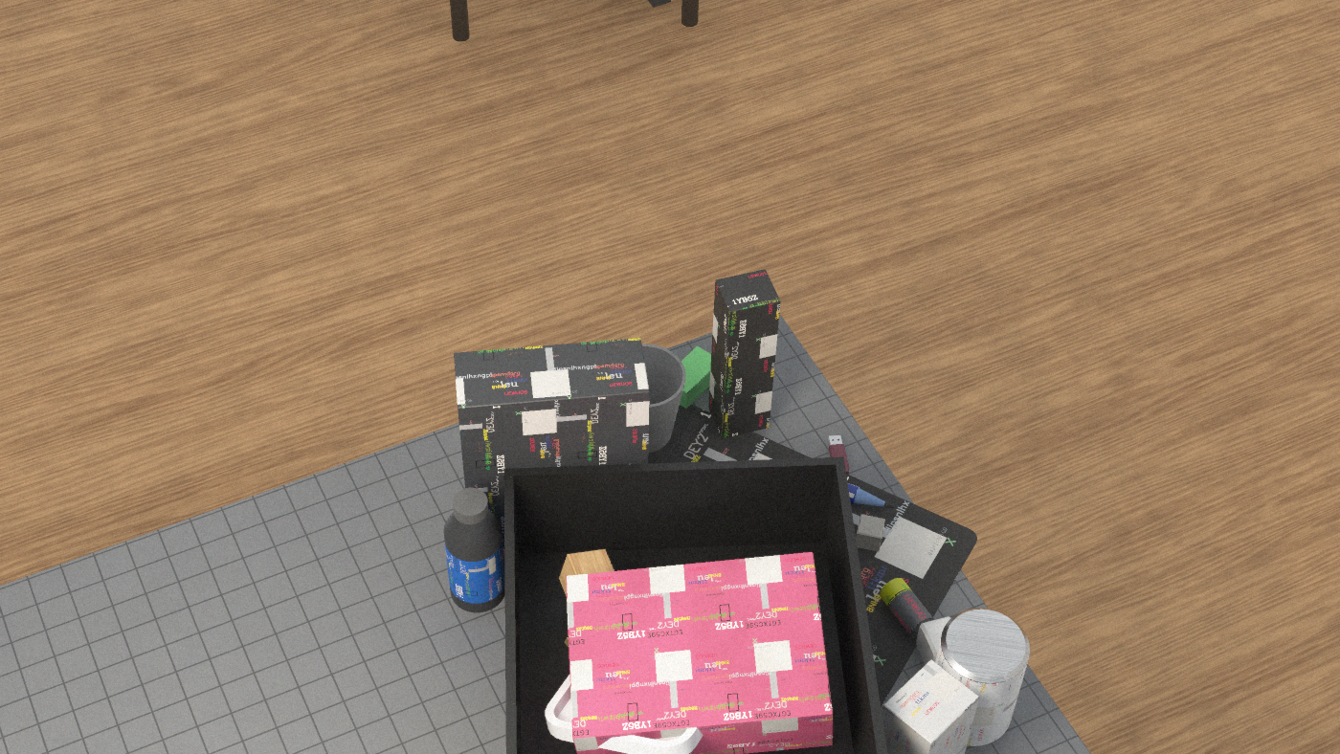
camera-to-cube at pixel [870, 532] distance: 184 cm
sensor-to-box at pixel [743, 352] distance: 185 cm
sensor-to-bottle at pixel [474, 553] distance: 173 cm
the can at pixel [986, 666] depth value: 165 cm
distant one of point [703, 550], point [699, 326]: point [699, 326]
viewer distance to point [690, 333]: 289 cm
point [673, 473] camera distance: 176 cm
